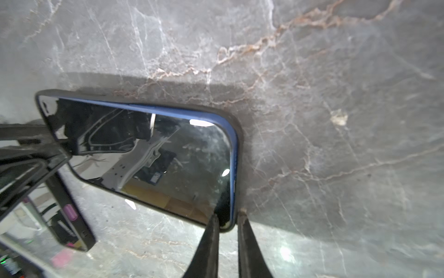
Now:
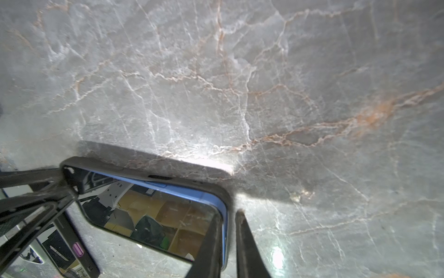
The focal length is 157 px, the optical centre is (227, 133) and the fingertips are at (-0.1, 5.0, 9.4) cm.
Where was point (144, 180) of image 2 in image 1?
[127, 102]
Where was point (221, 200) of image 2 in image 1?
[230, 124]
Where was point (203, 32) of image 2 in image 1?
out of view
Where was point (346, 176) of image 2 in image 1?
[435, 68]
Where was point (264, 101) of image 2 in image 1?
out of view
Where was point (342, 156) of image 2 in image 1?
[432, 29]
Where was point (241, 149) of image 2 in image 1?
[260, 46]
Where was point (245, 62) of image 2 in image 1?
out of view
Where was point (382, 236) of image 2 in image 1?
out of view
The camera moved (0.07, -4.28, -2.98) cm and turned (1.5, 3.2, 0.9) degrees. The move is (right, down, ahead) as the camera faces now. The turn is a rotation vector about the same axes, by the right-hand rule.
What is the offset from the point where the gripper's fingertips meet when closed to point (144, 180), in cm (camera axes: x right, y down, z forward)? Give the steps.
Same point in image 1: (127, 102)
Lens distortion: small
Without the rotation = (127, 102) rotated by (-1.5, -3.2, -0.9) degrees = (114, 107)
Shift in y = 107 - 180 = -73 px
Pixels from centre = 107 - 133 = -26 px
Depth = (focal length * move down - pixels from centre * move ahead) / shift = (157 * (-4.28) - (-26) * (-2.98)) / (-73) = (-671.96 - 77.48) / (-73) = -749.44 / (-73) = 10.3 cm
Right of the camera ~ -5.5 cm
Down from the camera ~ 2.9 cm
From the fingertips = (right, down, depth) - fingertips = (-5.5, 2.9, 10.3) - (-0.1, 5.0, 9.4) = (-5.4, -2.1, 0.9) cm
If I closed now, would that point be between the fingertips? no
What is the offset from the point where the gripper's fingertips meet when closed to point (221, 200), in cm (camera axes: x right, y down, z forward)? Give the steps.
Same point in image 1: (230, 124)
Lens distortion: small
Without the rotation = (230, 124) rotated by (-1.5, -3.2, -0.9) degrees = (221, 128)
Shift in y = 128 - 200 = -72 px
Pixels from centre = 128 - 133 = -5 px
Depth = (focal length * move down - pixels from centre * move ahead) / shift = (157 * (-4.28) - (-5) * (-2.98)) / (-72) = (-671.96 - 14.9) / (-72) = -686.86 / (-72) = 9.5 cm
Right of the camera ~ -0.4 cm
Down from the camera ~ 3.8 cm
From the fingertips = (right, down, depth) - fingertips = (-0.4, 3.8, 9.5) - (-0.1, 5.0, 9.4) = (-0.3, -1.2, 0.1) cm
If I closed now, would that point be between the fingertips? maybe
